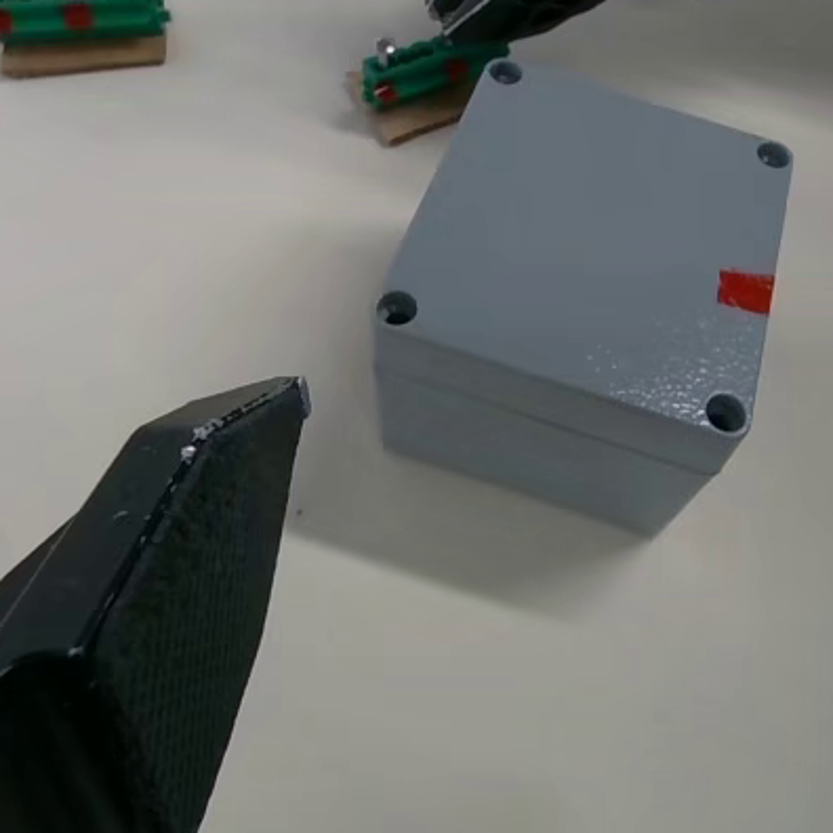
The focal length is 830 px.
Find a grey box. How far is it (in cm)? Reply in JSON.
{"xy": [571, 339], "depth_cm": 15.4}
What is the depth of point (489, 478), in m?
0.191
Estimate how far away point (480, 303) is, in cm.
15.5
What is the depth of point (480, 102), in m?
0.180
